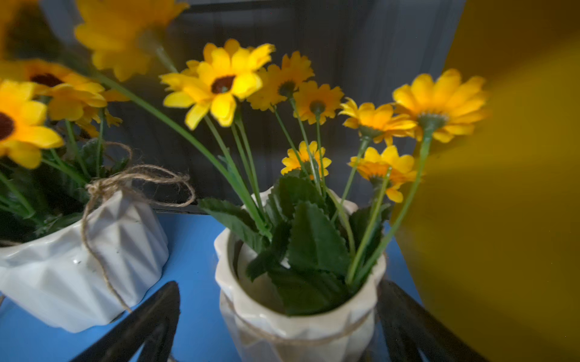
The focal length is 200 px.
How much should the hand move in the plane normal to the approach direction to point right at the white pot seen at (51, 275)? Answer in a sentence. Move the gripper 151 mm to the left and 24 mm down.
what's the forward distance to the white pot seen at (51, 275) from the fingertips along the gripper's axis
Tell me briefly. That'd be 28 mm.
